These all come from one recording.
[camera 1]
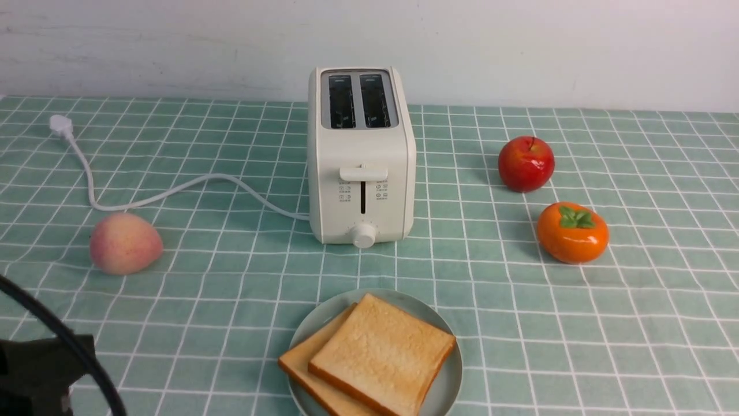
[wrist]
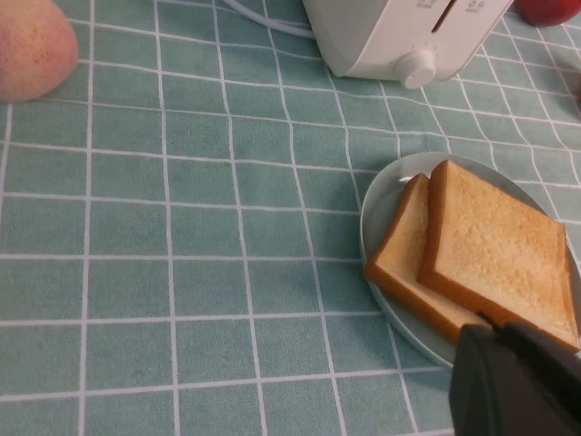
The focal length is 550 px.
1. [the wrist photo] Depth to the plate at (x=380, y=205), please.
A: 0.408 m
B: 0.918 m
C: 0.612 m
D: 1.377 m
A
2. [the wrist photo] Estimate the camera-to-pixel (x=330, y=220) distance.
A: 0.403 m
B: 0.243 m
A
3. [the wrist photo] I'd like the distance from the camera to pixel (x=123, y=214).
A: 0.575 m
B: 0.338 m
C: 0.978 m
B
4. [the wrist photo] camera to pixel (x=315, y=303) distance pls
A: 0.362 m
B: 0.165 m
A
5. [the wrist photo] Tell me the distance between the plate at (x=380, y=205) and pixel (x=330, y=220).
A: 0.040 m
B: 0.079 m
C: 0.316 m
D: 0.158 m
A
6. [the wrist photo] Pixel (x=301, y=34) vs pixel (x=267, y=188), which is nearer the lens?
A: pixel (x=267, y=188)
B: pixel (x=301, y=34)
A
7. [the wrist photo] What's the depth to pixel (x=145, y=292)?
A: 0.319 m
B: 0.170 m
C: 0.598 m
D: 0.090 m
A
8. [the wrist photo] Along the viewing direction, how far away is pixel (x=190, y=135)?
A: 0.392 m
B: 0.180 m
A
